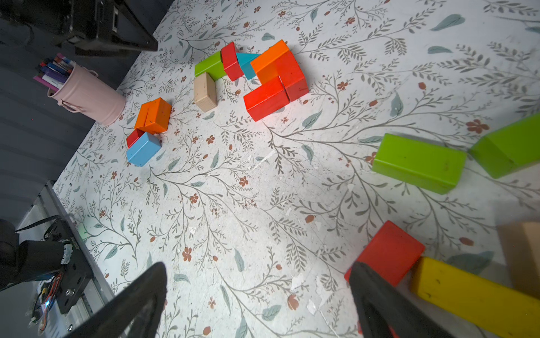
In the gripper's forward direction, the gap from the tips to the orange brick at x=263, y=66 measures 265 millimetres.
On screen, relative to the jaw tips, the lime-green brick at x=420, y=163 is higher.
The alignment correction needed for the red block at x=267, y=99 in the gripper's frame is 6 millimetres right and 47 millimetres up.
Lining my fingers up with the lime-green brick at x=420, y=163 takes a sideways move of 137 millimetres right.
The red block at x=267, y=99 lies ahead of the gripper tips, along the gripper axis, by 215 millimetres.
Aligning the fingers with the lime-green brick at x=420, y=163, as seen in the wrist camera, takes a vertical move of 16 millimetres up.
